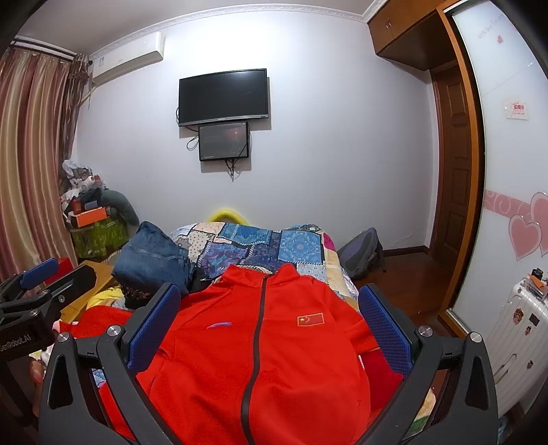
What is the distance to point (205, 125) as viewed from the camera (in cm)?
144.0

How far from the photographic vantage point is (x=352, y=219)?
5.835 feet

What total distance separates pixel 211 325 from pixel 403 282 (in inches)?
63.70

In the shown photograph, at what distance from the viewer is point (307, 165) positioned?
1.62 meters

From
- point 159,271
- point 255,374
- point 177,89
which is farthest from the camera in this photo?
point 177,89

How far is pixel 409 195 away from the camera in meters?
1.72

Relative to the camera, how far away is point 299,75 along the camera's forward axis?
137.9cm

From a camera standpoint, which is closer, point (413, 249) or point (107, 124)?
point (107, 124)

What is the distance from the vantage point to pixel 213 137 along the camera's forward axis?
1460 mm

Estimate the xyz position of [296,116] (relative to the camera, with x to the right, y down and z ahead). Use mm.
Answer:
(226, -874, 1495)

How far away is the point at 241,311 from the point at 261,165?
4.330 feet

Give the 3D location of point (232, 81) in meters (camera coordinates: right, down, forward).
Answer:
(-0.270, -1.123, 1.332)

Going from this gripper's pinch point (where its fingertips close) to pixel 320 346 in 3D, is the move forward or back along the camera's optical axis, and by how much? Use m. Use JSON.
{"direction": "forward", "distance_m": 0.194}

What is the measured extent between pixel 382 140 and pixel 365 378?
187.2 cm

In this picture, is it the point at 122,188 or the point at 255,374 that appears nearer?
the point at 255,374

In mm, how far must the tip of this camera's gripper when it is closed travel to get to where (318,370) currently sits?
238

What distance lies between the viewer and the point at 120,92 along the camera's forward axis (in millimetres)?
1314

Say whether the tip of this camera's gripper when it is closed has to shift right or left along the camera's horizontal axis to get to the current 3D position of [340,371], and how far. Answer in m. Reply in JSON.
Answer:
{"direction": "right", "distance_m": 0.111}

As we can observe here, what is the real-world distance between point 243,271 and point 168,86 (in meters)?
1.71

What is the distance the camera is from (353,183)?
66.08 inches

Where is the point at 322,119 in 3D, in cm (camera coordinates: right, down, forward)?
(44.4, -86.5, 150.7)

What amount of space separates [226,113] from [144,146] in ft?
2.56

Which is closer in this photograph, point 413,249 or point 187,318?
point 187,318

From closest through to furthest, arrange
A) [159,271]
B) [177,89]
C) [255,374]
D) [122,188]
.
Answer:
[255,374] → [159,271] → [177,89] → [122,188]

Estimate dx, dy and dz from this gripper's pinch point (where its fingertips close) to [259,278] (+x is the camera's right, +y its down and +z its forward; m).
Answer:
(-0.024, 0.111, 0.467)

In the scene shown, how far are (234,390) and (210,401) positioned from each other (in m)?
0.04

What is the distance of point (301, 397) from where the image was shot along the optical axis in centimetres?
20.7
